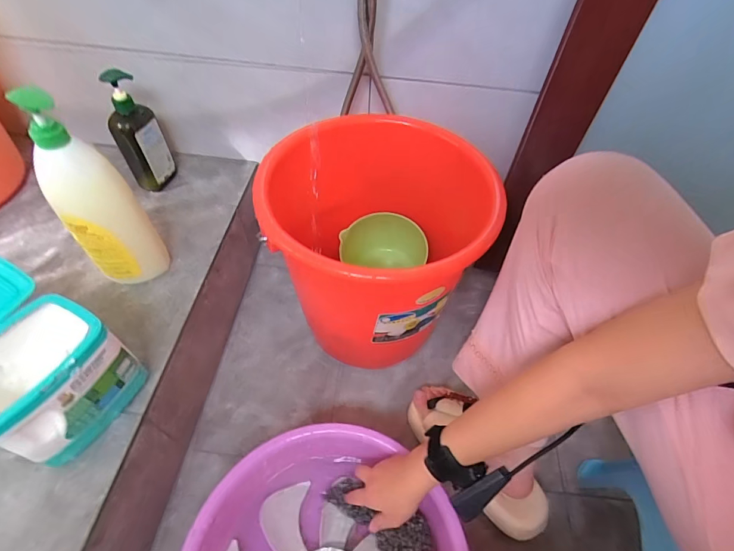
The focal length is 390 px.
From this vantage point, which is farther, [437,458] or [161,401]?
[161,401]

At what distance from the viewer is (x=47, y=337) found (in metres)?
0.477

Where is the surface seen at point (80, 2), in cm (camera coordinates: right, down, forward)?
(-47.5, -45.2, 65.2)

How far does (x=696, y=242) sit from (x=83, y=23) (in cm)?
95.1

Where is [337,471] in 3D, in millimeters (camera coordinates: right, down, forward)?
(-45, 304, 604)

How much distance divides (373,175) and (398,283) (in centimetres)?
29.8

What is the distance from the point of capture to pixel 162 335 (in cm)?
57.2

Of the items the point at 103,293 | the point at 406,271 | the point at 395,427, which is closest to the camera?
the point at 406,271

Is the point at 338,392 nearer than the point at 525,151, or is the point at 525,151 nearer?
the point at 525,151

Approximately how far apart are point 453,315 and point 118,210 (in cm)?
61.4

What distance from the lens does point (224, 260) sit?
0.700m

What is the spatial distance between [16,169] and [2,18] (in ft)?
0.765

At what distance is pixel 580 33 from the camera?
473 mm

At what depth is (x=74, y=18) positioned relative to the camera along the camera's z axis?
678 mm

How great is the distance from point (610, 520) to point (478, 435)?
0.394 m

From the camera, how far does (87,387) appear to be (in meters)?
0.427

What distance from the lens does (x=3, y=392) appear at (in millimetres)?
440

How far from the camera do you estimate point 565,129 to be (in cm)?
58.2

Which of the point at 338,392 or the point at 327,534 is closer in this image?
the point at 327,534

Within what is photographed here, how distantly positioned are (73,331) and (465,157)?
2.006 ft

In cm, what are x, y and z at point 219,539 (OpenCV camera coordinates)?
(-20.4, 36.6, 54.2)

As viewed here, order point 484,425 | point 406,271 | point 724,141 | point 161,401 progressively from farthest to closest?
point 724,141 > point 161,401 > point 406,271 > point 484,425

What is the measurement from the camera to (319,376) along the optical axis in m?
0.736
